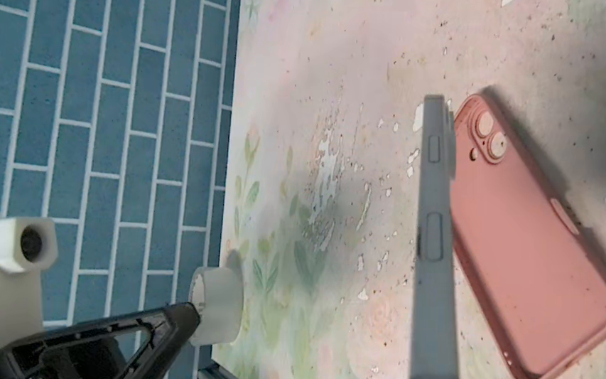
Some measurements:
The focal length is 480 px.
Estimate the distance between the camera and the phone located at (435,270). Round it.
About 9 centimetres

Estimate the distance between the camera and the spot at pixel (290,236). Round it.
About 54 centimetres

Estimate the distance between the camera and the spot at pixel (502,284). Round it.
About 25 centimetres

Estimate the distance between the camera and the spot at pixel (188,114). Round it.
About 82 centimetres

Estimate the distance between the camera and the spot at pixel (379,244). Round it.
About 37 centimetres

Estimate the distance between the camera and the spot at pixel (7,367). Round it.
About 28 centimetres

